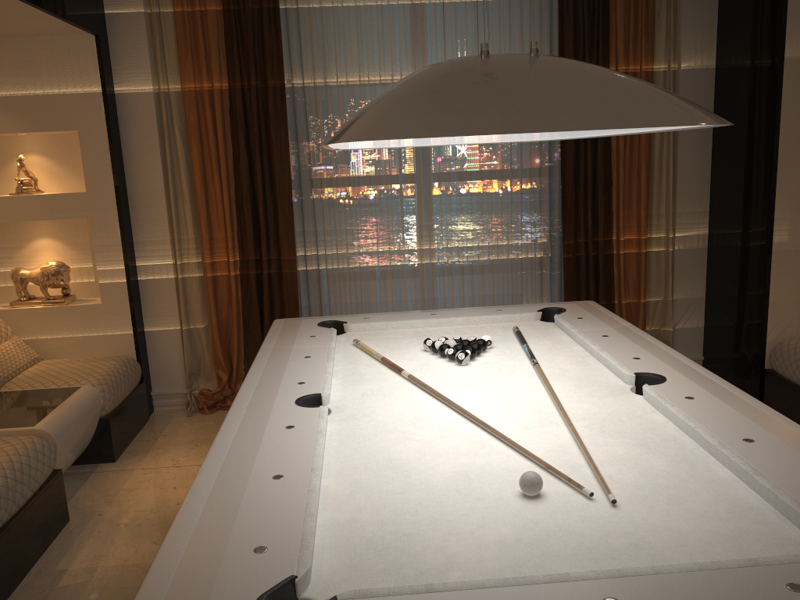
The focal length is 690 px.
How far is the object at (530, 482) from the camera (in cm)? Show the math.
Edges: (530, 470), (530, 496)
Physical span ≈ 6.2 cm
Span in pixels = 496 - 470 = 26 px
Depth = focal length · physical span / span in pixels = 690 · 6.2 / 26 = 164.5 cm
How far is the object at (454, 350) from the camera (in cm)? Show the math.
Edges: (423, 345), (492, 344)
Physical span ≈ 28.0 cm
Span in pixels = √((492 - 423)² + (345 - 344)²) = 69 px
Depth = focal length · physical span / span in pixels = 690 · 28.0 / 69 = 280.0 cm
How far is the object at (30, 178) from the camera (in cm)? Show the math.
Edges: (22, 154), (22, 194)
Physical span ≈ 24.0 cm
Span in pixels = 194 - 154 = 40 px
Depth = focal length · physical span / span in pixels = 690 · 24.0 / 40 = 414.0 cm
